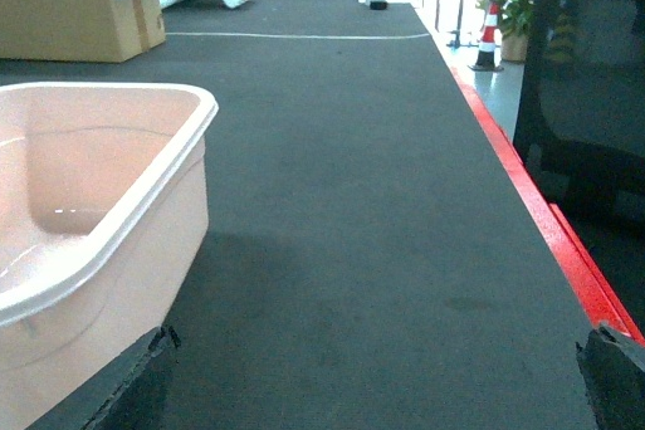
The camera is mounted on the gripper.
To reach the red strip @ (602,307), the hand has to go right.
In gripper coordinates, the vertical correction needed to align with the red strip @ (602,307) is 0.204 meters down.
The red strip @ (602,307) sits 0.430 meters from the camera.
